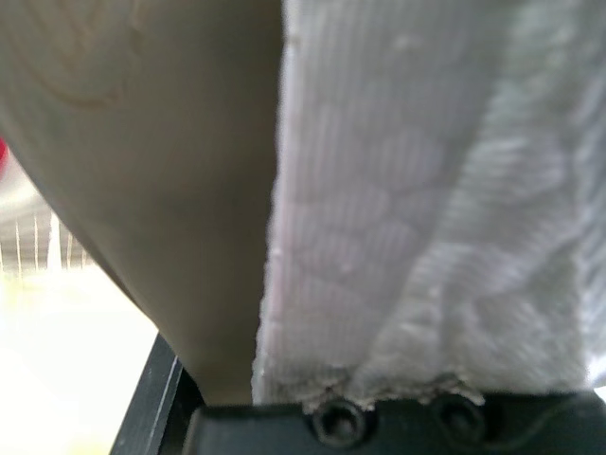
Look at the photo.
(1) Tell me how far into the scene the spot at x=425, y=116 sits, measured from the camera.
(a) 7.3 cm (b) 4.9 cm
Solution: (b)
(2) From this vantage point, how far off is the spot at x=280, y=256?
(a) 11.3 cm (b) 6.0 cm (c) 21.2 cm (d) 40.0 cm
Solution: (b)
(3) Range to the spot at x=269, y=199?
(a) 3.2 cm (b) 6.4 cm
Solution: (b)
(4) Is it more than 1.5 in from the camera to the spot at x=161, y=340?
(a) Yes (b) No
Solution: (a)
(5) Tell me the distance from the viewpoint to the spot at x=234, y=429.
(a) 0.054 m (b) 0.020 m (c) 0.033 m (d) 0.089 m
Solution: (a)
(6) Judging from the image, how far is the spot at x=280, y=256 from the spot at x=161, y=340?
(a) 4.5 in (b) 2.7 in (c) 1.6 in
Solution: (c)
